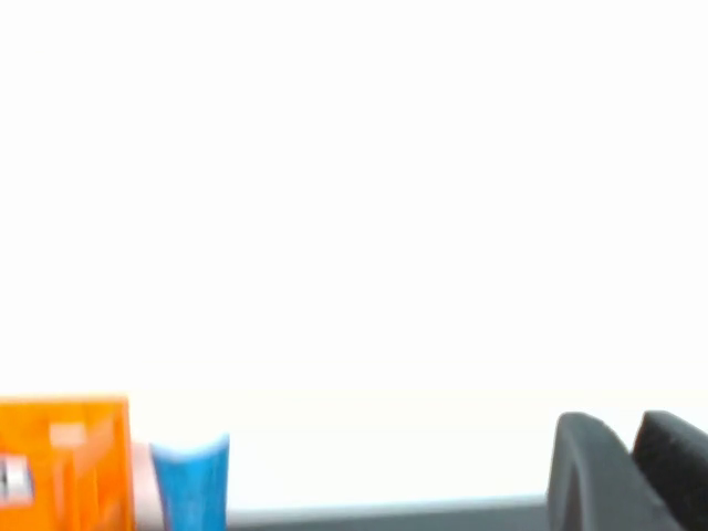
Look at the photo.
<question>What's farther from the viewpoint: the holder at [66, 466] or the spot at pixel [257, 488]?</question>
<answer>spot at pixel [257, 488]</answer>
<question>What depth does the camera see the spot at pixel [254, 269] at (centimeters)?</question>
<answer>58.4</answer>
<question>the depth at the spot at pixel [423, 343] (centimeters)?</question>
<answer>61.2</answer>
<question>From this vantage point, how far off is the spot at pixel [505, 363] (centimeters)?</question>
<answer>62.2</answer>
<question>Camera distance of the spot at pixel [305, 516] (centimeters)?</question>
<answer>60.2</answer>
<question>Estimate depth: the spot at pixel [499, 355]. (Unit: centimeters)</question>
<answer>62.1</answer>
